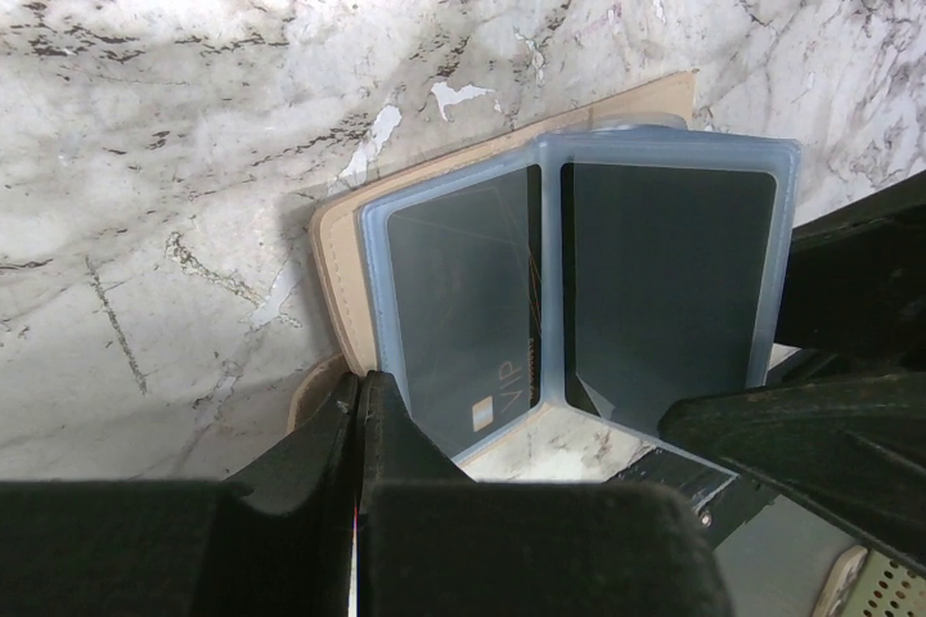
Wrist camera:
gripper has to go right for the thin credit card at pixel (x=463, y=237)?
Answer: yes
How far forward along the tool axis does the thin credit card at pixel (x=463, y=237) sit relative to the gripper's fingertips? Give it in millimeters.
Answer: Something like 31 mm.
